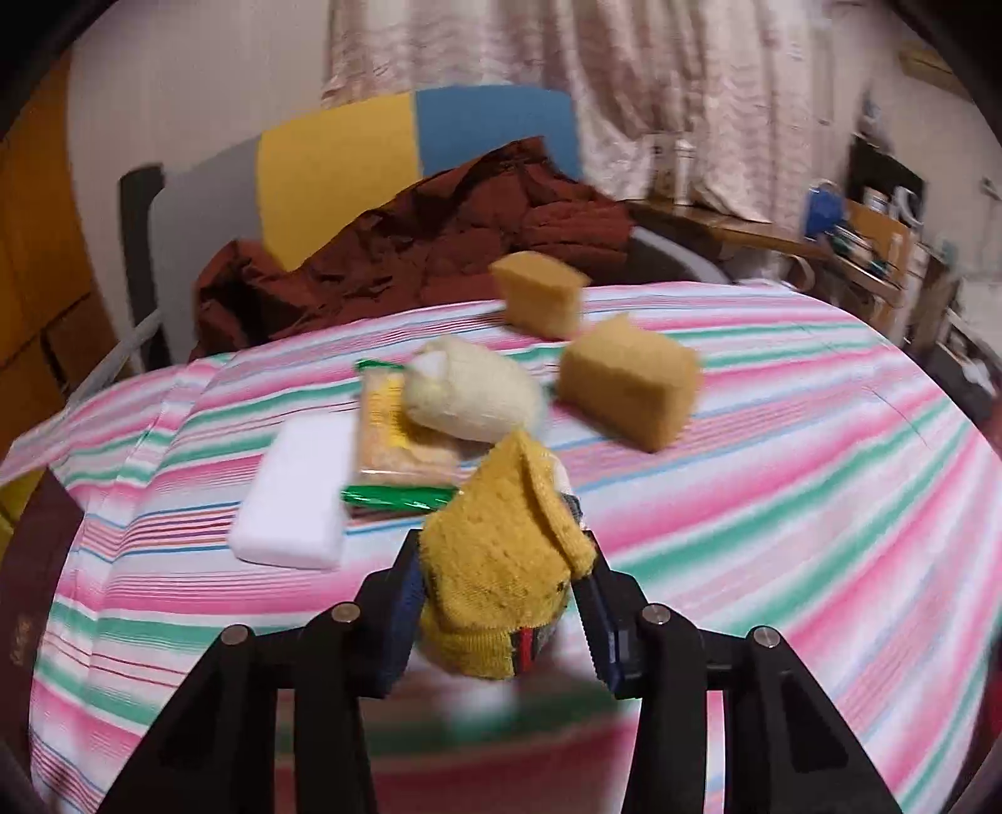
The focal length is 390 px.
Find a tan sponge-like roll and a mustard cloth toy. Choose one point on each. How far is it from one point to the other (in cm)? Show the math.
Tan sponge-like roll: pixel (627, 377), depth ~ 18.5 cm
Mustard cloth toy: pixel (502, 552), depth ~ 9.6 cm
Difference in the image plane ~ 8.8 cm
Depth difference = 18.5 - 9.6 = 8.9 cm
Straight-line distance = sqrt(difference in the image plane**2 + depth difference**2) = sqrt(8.8**2 + 8.9**2) = 12.5 cm
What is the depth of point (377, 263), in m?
0.696
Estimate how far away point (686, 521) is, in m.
0.162
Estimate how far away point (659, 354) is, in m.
0.185
